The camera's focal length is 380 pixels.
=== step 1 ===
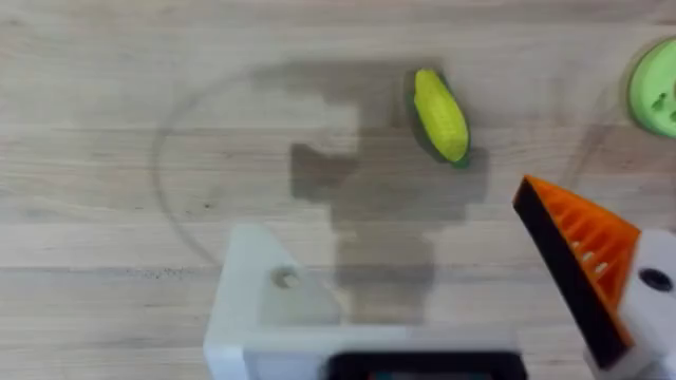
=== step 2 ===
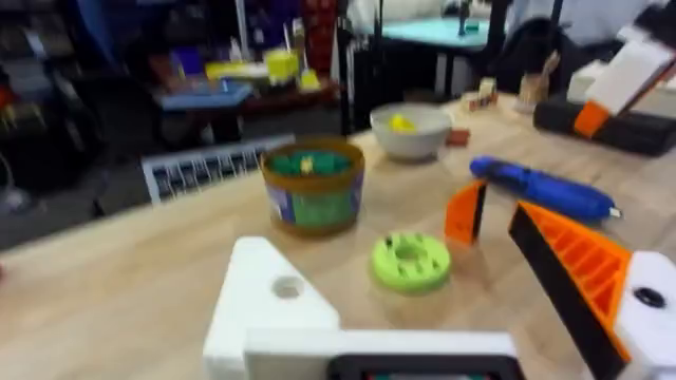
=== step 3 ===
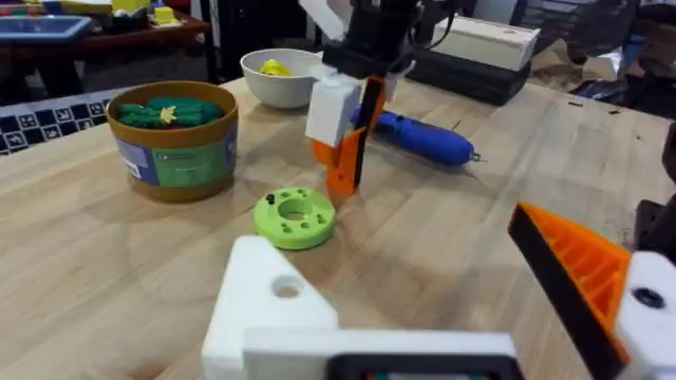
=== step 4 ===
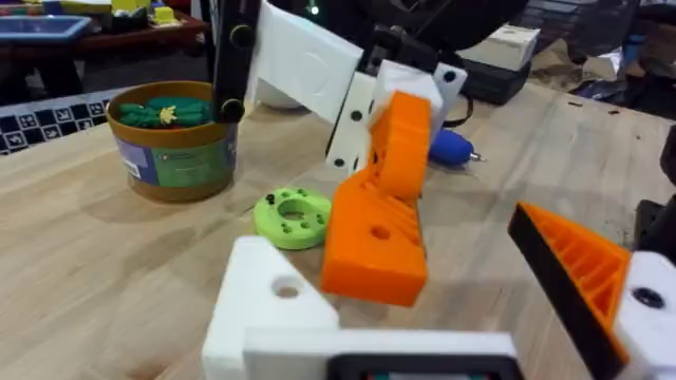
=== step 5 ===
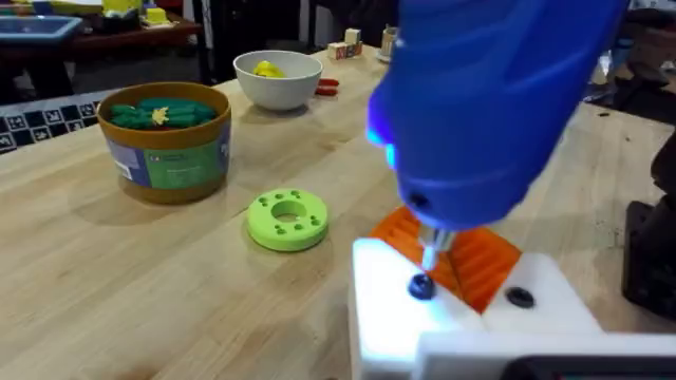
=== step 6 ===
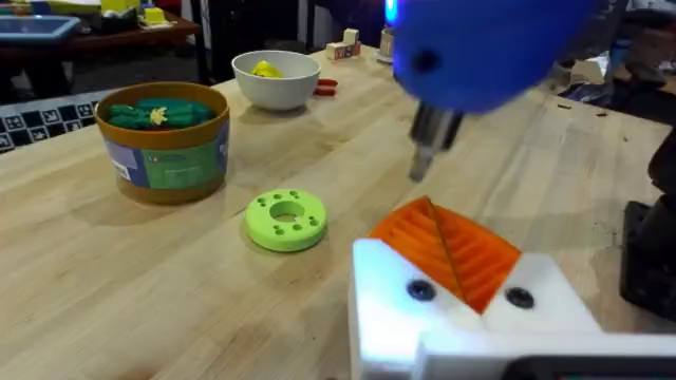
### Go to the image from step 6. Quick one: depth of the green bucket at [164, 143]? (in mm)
385

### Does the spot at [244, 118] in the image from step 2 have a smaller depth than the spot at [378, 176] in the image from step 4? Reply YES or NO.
NO

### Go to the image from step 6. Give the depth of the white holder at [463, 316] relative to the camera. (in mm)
107

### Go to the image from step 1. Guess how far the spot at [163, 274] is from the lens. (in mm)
384

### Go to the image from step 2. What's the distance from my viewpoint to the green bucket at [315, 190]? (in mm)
462

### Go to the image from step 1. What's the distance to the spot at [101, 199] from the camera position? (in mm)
378

